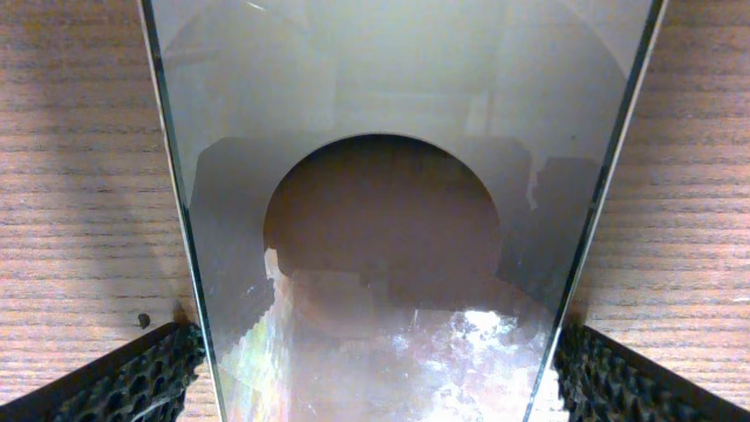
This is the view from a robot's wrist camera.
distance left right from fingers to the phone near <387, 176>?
Right by 0.3 cm
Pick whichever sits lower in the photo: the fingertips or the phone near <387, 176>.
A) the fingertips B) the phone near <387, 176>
A) the fingertips
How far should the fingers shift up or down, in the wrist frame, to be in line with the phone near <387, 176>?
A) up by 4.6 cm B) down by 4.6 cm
A) up by 4.6 cm
